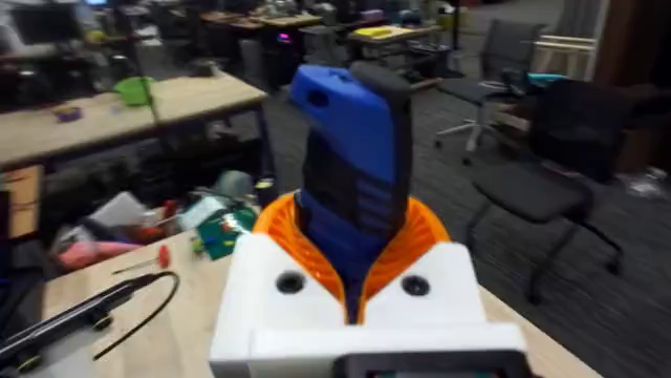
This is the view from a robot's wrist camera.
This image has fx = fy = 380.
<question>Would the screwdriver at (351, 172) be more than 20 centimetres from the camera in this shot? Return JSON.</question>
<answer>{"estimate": false}</answer>
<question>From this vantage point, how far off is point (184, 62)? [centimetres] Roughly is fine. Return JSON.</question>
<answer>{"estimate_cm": 591}</answer>
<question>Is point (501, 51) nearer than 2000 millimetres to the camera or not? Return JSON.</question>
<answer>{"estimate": false}</answer>
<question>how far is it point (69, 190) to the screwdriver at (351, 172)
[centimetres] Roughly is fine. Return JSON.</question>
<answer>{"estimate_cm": 276}</answer>
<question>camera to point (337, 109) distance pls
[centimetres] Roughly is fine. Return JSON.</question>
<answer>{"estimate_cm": 14}</answer>
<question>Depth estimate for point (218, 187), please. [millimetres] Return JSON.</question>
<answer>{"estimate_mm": 1301}</answer>
